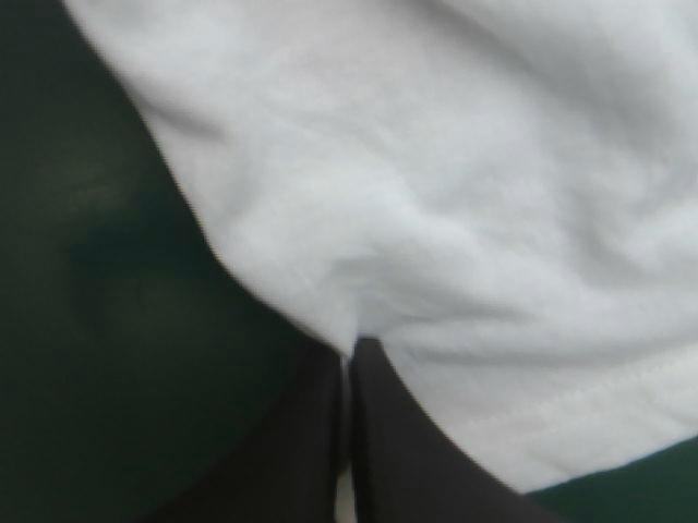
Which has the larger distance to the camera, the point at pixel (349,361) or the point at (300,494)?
The point at pixel (349,361)

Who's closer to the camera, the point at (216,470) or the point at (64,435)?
The point at (216,470)

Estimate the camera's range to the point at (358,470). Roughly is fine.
4 inches

